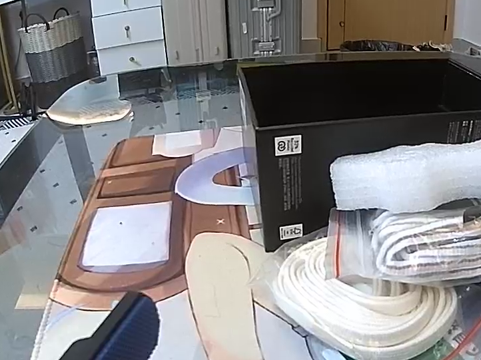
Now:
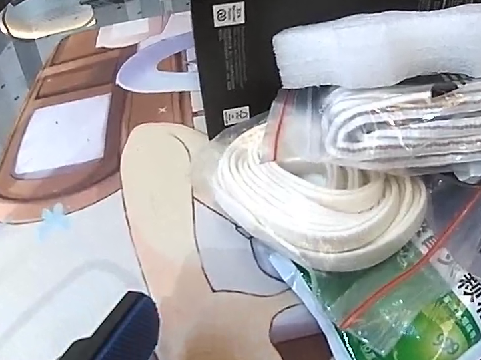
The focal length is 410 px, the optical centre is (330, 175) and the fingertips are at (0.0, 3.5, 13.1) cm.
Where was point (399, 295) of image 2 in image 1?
out of view
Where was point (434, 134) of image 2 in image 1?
[465, 252]
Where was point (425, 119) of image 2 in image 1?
[457, 240]
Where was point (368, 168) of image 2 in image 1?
[410, 281]
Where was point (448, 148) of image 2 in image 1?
[476, 262]
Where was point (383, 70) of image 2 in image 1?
[423, 198]
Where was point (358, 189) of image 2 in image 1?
[399, 296]
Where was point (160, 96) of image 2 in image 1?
[218, 208]
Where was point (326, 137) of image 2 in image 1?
[377, 257]
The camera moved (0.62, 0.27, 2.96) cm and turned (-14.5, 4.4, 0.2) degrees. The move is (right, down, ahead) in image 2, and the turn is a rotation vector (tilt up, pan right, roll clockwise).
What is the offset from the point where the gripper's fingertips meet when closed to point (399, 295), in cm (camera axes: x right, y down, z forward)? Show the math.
In image 1: out of view, so can't triangulate
Depth by eye ≈ 11.9 cm
Right of the camera ≈ 2.1 cm
Down from the camera ≈ 3.6 cm
From the fingertips = (right, down, depth) - fingertips = (2.1, 3.6, 11.9) - (0.0, 3.5, 13.1) = (2.1, 0.1, -1.2) cm
Between the fingers? maybe
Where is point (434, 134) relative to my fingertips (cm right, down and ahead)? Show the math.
In image 1: (465, 252)
Lens distortion: too large to triangulate
Depth by eye ≈ 12.9 cm
Right of the camera = (x - centre x) * depth / focal length = (434 - 330) * 12.9 / 410 = 3.3 cm
Down from the camera = (y - centre y) * depth / focal length = (134 - 175) * 12.9 / 410 = -1.3 cm
From the fingertips = (right, down, depth) - fingertips = (3.3, -1.3, 12.9) - (0.0, 3.5, 13.1) = (3.3, -4.8, -0.2) cm
Between the fingers? no
